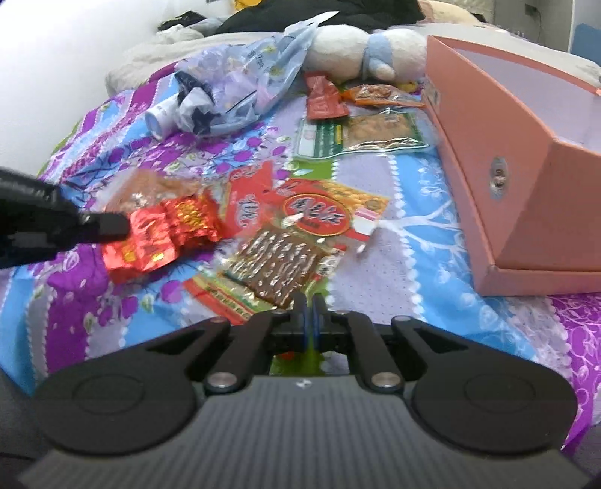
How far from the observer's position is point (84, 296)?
7.26 inches

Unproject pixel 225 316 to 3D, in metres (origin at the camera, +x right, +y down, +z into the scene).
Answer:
(-0.049, 0.051, 0.162)

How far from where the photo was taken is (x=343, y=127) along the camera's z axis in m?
0.316

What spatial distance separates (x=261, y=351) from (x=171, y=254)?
137 mm

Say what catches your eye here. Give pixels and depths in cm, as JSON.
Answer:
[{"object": "open pink box", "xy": [526, 158], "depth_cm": 10.2}, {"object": "crumpled plastic bag", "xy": [244, 83], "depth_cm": 36.3}, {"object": "white tube", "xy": [162, 117], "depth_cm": 33.8}, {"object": "white-and-blue plush toy", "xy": [361, 53], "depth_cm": 36.1}]

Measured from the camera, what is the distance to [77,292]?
187 mm

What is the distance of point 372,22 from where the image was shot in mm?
586

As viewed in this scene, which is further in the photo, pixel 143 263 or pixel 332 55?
pixel 332 55

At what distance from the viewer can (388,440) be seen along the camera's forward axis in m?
0.038

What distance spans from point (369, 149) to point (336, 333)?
0.229 metres

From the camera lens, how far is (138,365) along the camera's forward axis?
5.4 centimetres

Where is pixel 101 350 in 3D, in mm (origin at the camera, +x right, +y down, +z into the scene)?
(-151, 87, 152)

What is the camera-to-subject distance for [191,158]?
30.2 cm

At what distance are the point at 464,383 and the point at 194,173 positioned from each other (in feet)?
0.973

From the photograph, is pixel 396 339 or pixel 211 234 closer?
pixel 396 339

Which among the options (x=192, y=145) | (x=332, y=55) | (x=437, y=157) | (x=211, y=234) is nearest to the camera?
(x=211, y=234)

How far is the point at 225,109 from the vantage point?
1.037 ft

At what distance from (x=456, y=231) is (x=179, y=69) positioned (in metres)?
0.389
